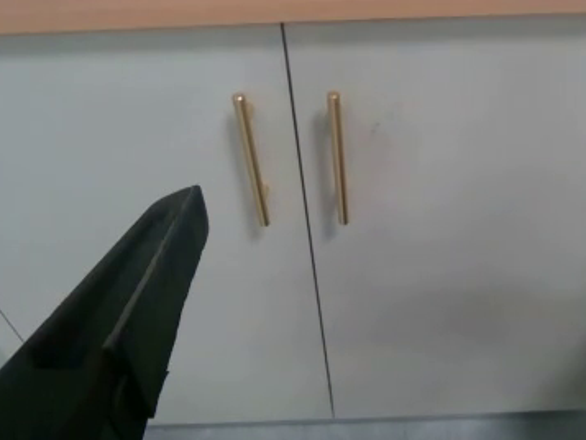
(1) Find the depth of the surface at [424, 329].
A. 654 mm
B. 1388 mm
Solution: A
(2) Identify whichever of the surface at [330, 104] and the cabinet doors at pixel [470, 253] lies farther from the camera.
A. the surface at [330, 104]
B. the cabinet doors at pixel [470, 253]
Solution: B
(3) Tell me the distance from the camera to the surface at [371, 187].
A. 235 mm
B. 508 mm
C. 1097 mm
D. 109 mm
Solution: B
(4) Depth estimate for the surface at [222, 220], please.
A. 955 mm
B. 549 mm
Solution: B
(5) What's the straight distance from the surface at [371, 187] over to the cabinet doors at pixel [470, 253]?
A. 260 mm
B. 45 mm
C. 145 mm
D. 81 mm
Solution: C
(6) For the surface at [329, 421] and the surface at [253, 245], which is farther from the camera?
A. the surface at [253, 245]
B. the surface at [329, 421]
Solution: B
